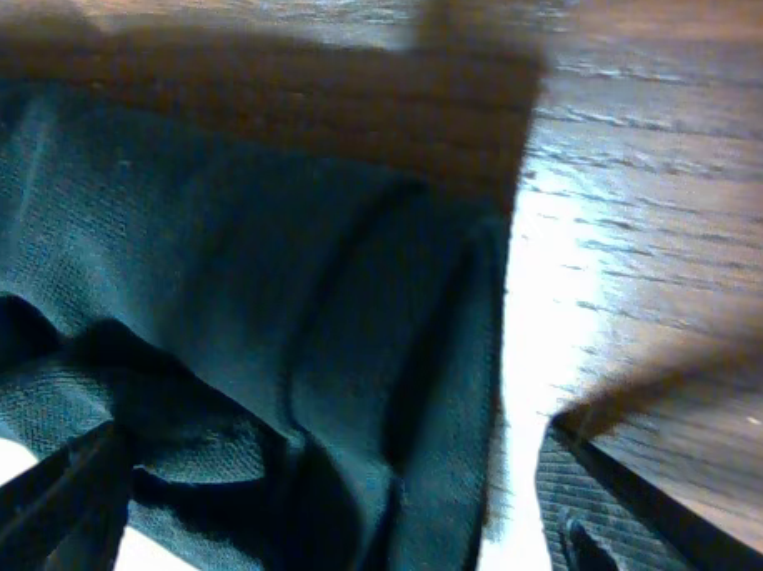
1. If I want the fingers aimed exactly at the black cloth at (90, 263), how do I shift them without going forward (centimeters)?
Move 4.1 cm left and 3.4 cm up to align with the black cloth at (90, 263).
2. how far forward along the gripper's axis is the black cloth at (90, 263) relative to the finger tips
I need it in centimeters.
I'd say 1.0 cm.
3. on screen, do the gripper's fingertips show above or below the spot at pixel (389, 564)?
The gripper's fingertips appear above the spot at pixel (389, 564) in the camera image.
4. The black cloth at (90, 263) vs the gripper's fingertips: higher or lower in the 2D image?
The black cloth at (90, 263) is higher in the 2D image.
